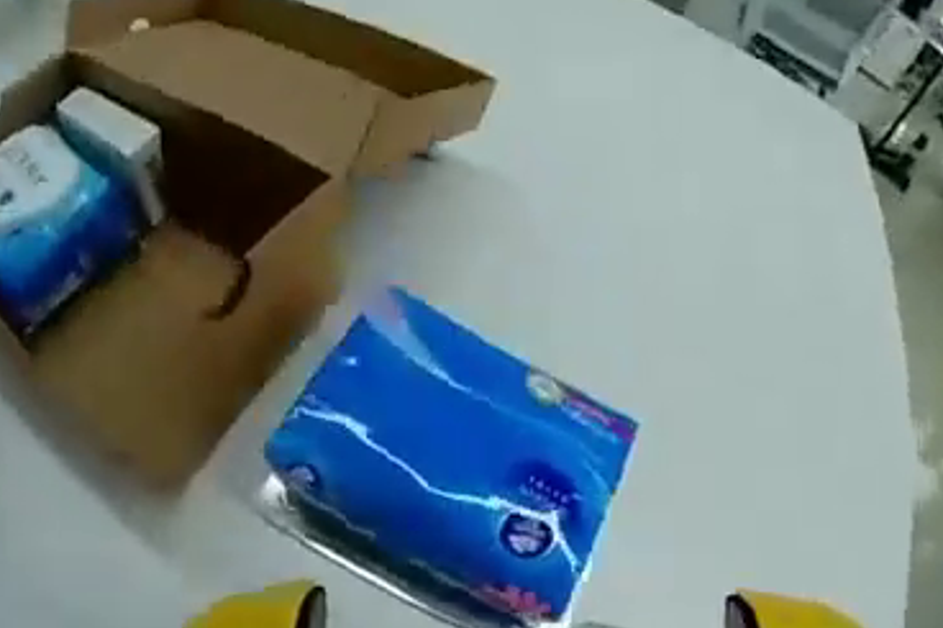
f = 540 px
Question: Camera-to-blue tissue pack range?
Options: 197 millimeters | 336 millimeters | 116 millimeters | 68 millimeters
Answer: 197 millimeters

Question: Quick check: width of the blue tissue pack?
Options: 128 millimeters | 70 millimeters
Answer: 128 millimeters

